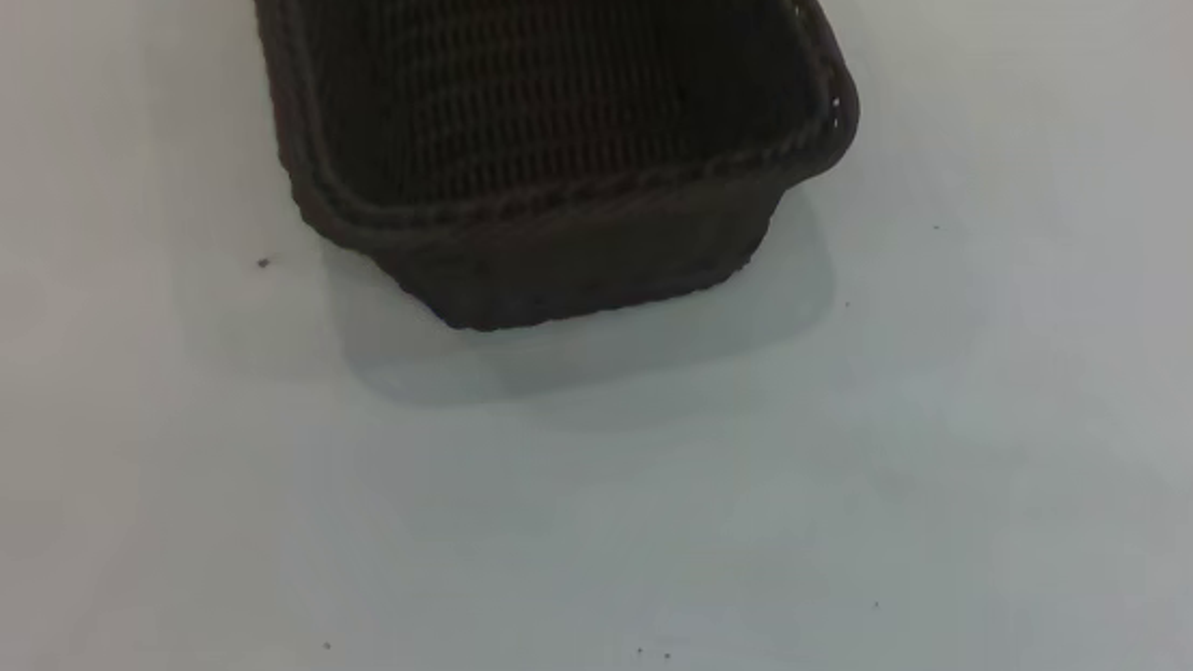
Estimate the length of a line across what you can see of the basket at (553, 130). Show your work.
Actual size ~ 19.2 cm
Edge pixels: (279, 135), (853, 135)
Size in pixels = 853 - 279 = 574 px
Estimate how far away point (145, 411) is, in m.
0.496
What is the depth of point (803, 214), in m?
0.567
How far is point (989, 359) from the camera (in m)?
0.533
